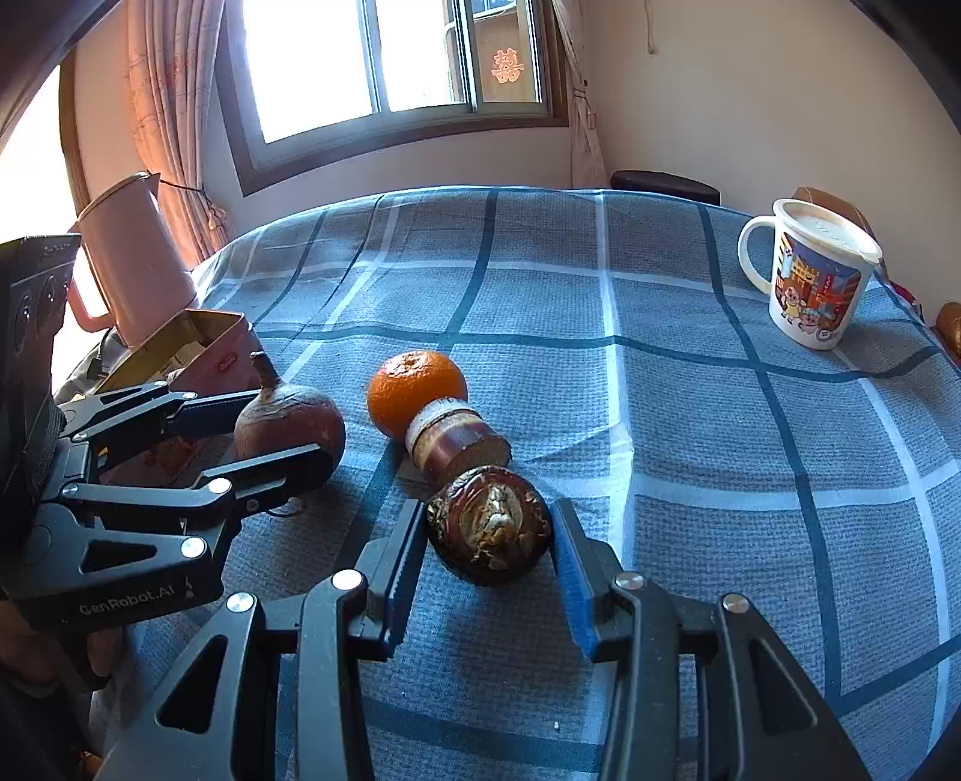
1. Please check if the dark wrinkled fruit at [488, 524]'s width goes beyond 0.02m. Yes or no?
Yes.
2. How far does the dark wrinkled fruit at [488, 524] lie from the point of view of this shot? In metres, please. Number only.
0.103
3. Along the viewing direction, how far away is the small orange? In metres, please. Number only.
0.157
